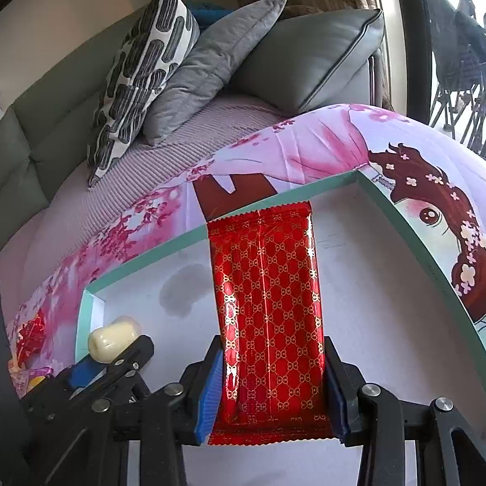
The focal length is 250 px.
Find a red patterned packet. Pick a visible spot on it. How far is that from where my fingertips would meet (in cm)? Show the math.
Where the fingertips would meet: at (271, 345), depth: about 12.9 cm
Red patterned packet: at (261, 252), depth: about 10.9 cm
Forward = object depth - fingertip depth = 10.9 - 12.9 = -2.0 cm
Right of the fingertips: about -0.5 cm
Down from the fingertips: about -4.7 cm
Total distance = sqrt(forward^2 + right^2 + down^2) = sqrt((-2.0)^2 + (-0.5)^2 + (-4.7)^2) = 5.1 cm
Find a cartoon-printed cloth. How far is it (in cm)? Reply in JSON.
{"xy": [457, 201], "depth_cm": 18.7}
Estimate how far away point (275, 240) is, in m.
0.11
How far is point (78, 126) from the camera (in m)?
0.58
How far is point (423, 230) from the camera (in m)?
0.18
